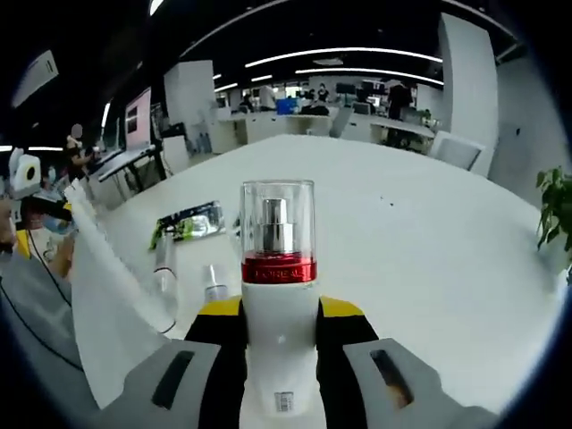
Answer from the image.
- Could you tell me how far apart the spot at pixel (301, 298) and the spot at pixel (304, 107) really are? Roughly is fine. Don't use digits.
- Two hundred eighty-two centimetres
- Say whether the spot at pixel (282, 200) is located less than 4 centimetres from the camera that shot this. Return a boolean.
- False
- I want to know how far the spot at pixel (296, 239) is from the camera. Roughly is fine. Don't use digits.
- Nine centimetres
